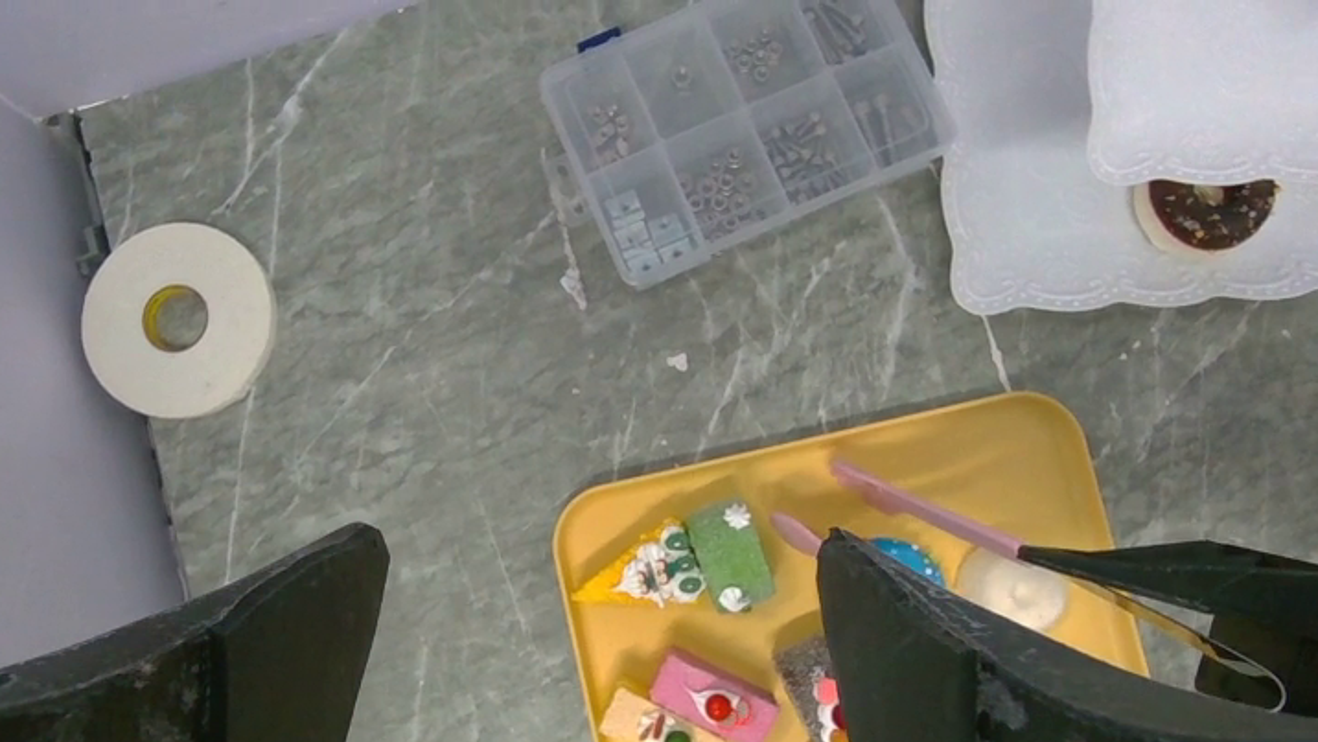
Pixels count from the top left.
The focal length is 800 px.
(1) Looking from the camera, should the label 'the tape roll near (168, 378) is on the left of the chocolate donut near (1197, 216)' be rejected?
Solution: no
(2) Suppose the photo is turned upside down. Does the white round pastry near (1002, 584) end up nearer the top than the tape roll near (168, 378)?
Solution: yes
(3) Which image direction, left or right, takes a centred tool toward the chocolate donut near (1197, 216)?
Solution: right
